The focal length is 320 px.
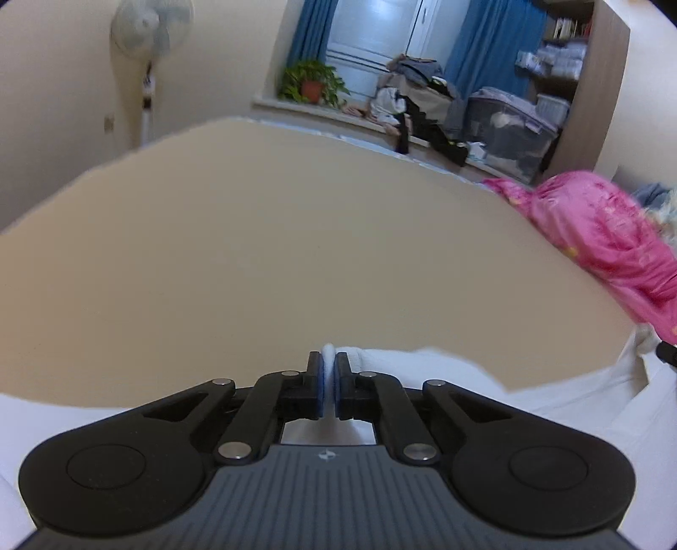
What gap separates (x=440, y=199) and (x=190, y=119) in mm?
1455

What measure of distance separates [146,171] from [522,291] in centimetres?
64.6

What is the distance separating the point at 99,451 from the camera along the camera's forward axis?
1.89 inches

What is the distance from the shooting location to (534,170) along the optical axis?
5.543 ft

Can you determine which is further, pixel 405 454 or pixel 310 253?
pixel 310 253

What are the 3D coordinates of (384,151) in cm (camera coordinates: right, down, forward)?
(20.5, -50.2, 112.1)

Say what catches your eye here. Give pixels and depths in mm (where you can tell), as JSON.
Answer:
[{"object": "pink quilt", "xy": [605, 237]}, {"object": "small white garment", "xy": [444, 366]}, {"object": "potted plant", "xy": [313, 83], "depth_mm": 1682}, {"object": "standing fan", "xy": [146, 51], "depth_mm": 1008}, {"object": "storage box", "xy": [512, 131], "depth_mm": 1551}]

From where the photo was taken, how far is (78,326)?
177 mm

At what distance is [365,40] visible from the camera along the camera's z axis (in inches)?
70.15

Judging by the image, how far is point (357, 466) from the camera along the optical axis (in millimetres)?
57

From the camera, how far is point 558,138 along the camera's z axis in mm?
1530

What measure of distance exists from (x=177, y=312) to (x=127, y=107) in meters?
1.706

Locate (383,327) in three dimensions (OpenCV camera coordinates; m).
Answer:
(0.047, 0.040, 0.279)

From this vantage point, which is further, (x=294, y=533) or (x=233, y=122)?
(x=233, y=122)

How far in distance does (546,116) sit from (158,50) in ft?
8.248

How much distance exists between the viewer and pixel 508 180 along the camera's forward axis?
49.16 inches

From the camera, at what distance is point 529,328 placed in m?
0.352

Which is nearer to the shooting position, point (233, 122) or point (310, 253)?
point (310, 253)
